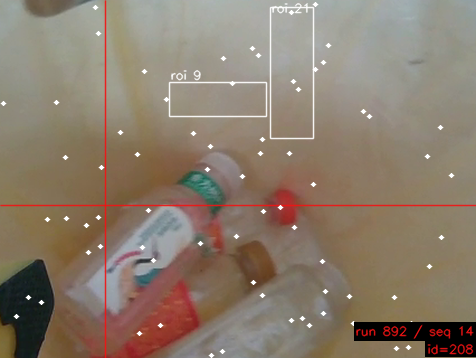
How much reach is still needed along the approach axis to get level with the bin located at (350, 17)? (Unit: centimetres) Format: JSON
{"result_cm": 17.3}
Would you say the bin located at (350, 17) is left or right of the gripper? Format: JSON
{"result": "right"}
